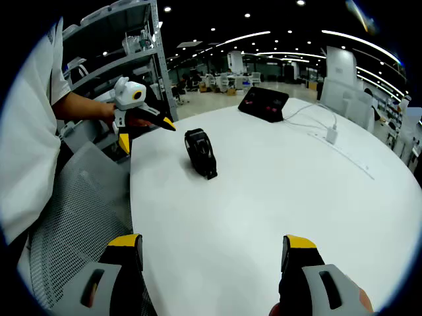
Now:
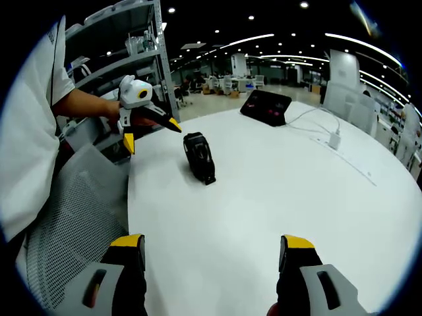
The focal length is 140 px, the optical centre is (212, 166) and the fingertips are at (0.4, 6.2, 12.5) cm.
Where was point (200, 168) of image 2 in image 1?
[202, 164]
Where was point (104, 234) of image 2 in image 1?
[107, 232]
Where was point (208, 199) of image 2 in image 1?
[209, 195]
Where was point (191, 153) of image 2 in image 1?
[193, 148]
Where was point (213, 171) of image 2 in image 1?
[215, 166]
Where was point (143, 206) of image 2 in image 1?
[142, 204]
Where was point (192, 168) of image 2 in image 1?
[194, 163]
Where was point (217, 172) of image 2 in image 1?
[218, 168]
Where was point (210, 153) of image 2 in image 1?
[211, 148]
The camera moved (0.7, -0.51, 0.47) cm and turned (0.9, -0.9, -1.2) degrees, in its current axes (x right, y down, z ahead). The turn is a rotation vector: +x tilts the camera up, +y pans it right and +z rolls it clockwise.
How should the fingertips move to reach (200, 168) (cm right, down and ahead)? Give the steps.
Same point in image 1: (202, 164)
Lens distortion: small
With the camera's turn undone = (202, 164) rotated by (-0.9, 0.9, 1.2) degrees = (204, 166)
Parallax in x = 204 - 200 = 4 px, too small to triangulate
Depth ≈ 27.8 cm
Right of the camera = (x - centre x) · depth / focal length = (200 - 212) · 27.8 / 140 = -2.4 cm
Down from the camera = (y - centre y) · depth / focal length = (168 - 166) · 27.8 / 140 = 0.4 cm
Offset = (right, down, depth) - fingertips = (-2.4, 0.4, 27.8) - (0.4, 6.2, 12.5) = (-2.8, -5.8, 15.3) cm
If I closed now, would that point be between the fingertips? no
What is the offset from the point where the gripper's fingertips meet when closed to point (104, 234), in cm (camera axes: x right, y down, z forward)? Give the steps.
Same point in image 1: (107, 232)
Lens distortion: too large to triangulate
Depth ≈ 18.0 cm
Right of the camera ≈ -20.4 cm
Down from the camera ≈ 12.8 cm
Offset = (right, down, depth) - fingertips = (-20.4, 12.8, 18.0) - (0.4, 6.2, 12.5) = (-20.8, 6.6, 5.5) cm
If I closed now, would that point be between the fingertips? no
